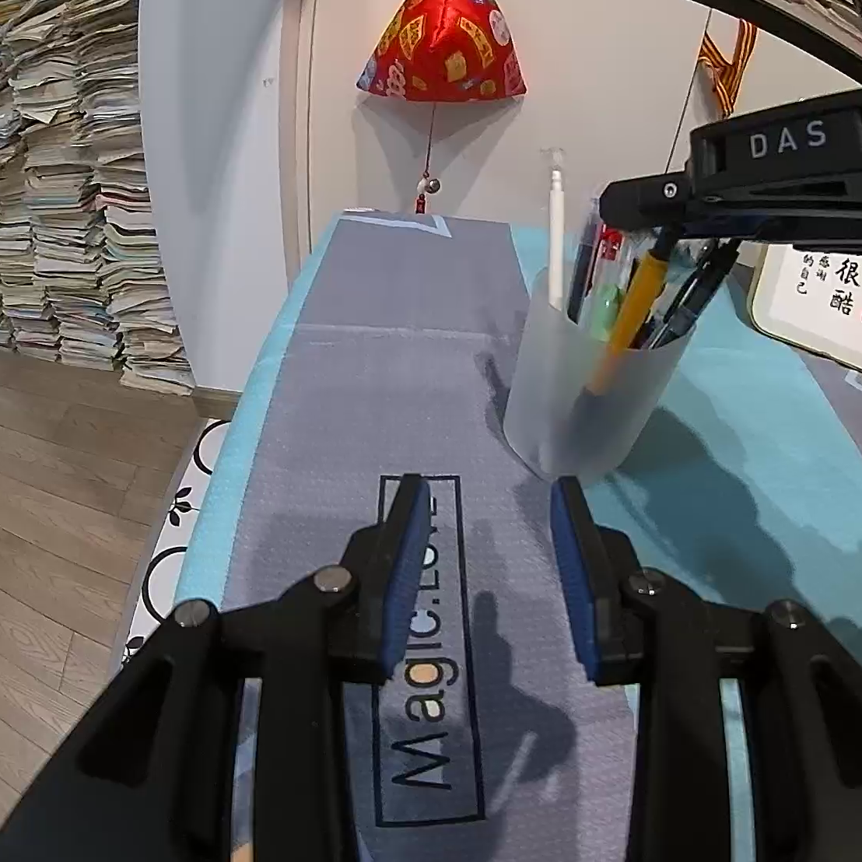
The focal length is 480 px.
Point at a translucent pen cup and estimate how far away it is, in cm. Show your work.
Position in the image: (565, 428)
Endpoints: (516, 363), (648, 417)
Size in the image = √((648 - 516)² + (417 - 363)²) = 143 px
True size ≈ 6.9 cm
Distance from the camera = focal length · true size / size in the image = 480 · 6.9 / 143 = 23.2 cm
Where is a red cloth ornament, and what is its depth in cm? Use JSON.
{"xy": [448, 45], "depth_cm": 38.8}
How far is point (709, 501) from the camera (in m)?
0.25
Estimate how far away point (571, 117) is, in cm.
58.7
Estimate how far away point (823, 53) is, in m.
0.50
